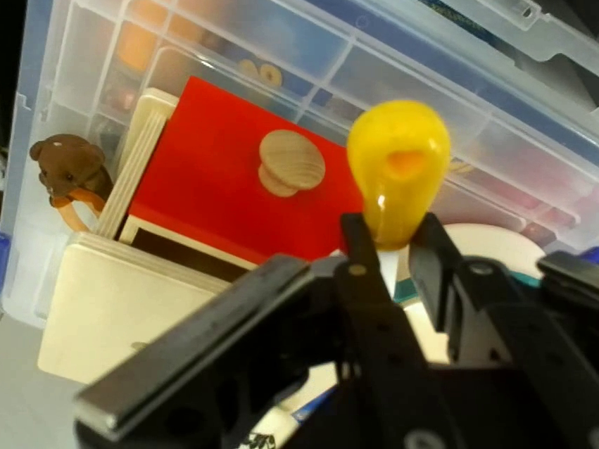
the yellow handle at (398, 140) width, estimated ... 2.7 centimetres
